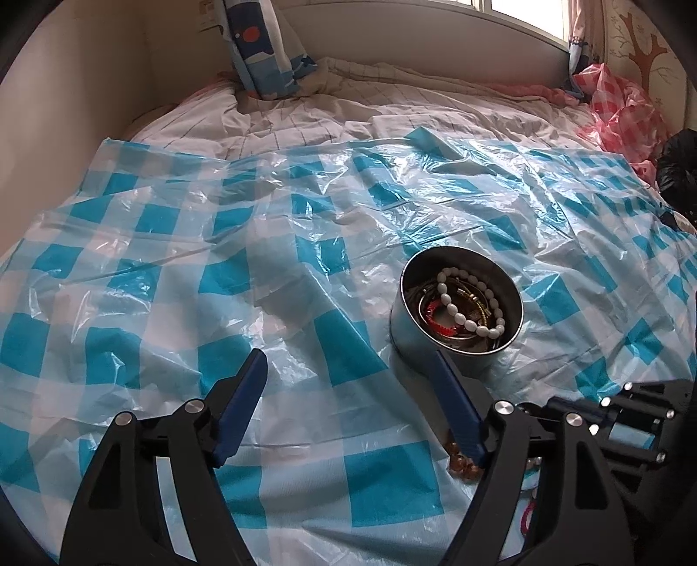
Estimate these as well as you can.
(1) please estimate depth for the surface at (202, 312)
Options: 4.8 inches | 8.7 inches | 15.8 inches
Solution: 8.7 inches
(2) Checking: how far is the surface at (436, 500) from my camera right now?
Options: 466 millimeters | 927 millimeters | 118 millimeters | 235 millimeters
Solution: 118 millimeters
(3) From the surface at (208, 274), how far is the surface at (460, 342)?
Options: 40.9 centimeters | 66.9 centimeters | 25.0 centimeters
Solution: 25.0 centimeters
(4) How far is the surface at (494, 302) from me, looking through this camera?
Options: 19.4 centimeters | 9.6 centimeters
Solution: 19.4 centimeters
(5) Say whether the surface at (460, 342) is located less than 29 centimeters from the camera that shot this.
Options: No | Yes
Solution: Yes
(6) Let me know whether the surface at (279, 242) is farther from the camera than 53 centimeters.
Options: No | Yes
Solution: No
